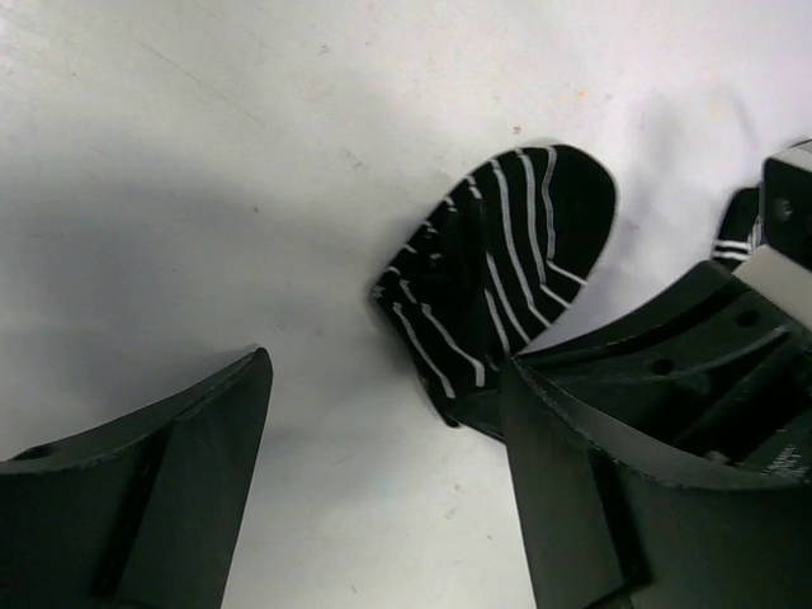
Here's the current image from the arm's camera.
### What's the approach distance from the fingertips to the fabric at (503, 254)?
2.5 in

### how much do we shift the wrist sideways to center the fingers on the fabric at (503, 254)
1.8 in to the right

